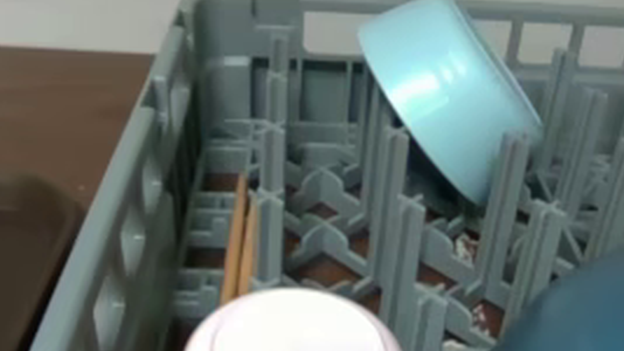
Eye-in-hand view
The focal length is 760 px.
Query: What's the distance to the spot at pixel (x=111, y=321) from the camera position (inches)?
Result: 10 inches
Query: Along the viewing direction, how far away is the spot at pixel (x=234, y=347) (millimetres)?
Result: 190 millimetres
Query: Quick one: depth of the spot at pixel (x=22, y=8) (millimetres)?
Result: 599 millimetres
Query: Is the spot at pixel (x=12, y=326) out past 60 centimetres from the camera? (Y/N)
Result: N
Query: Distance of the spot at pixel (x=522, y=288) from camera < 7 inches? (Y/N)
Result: N
